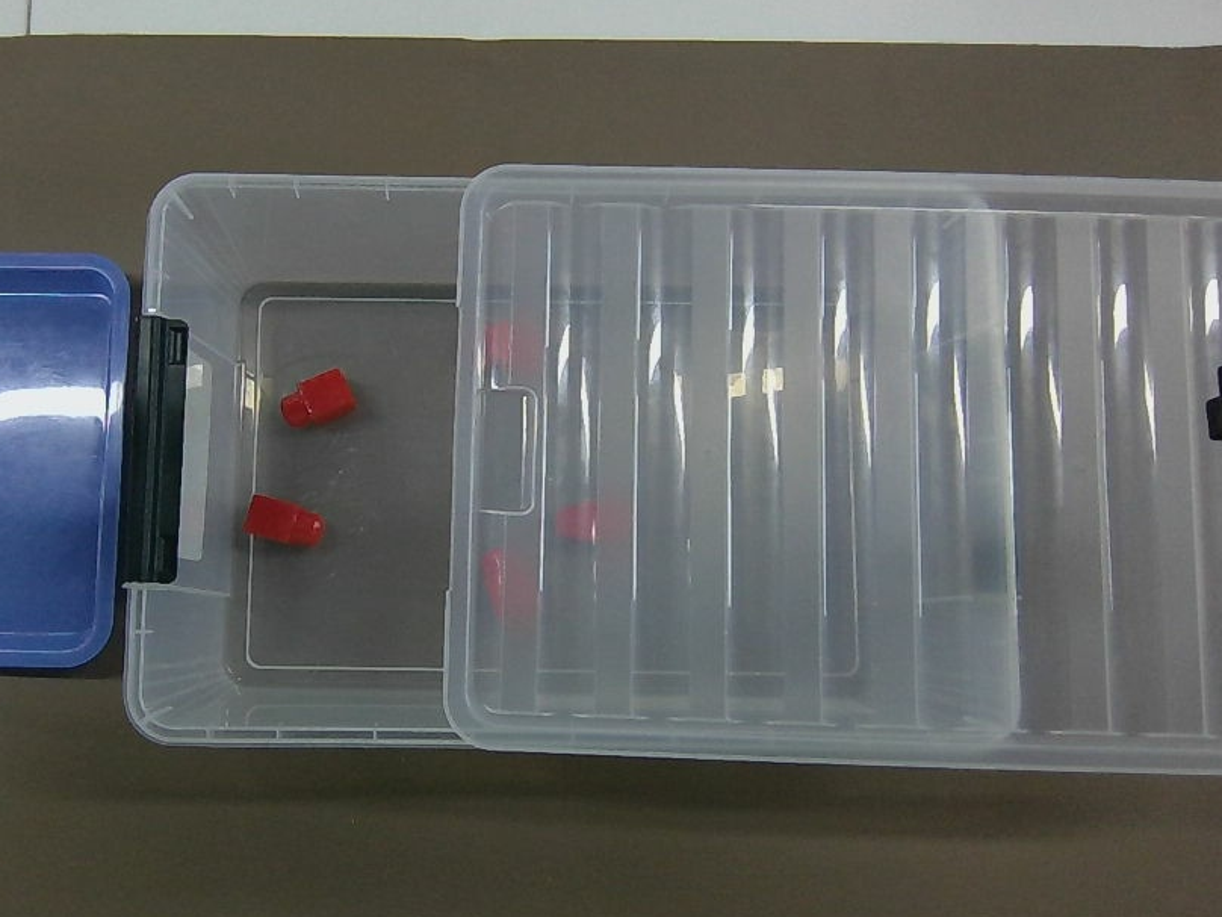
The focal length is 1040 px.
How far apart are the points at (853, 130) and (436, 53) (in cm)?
36.6
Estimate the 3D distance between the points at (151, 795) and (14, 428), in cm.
32.0
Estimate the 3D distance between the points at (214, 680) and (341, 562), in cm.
13.8
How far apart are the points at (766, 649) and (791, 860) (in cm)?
25.7
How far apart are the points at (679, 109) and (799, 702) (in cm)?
51.4
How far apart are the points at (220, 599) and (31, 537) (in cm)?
16.3
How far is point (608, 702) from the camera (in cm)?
66.8
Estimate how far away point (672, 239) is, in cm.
69.9
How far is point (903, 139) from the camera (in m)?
0.89
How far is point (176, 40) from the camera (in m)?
0.89
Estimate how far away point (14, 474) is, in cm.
84.9
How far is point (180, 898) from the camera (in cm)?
81.7
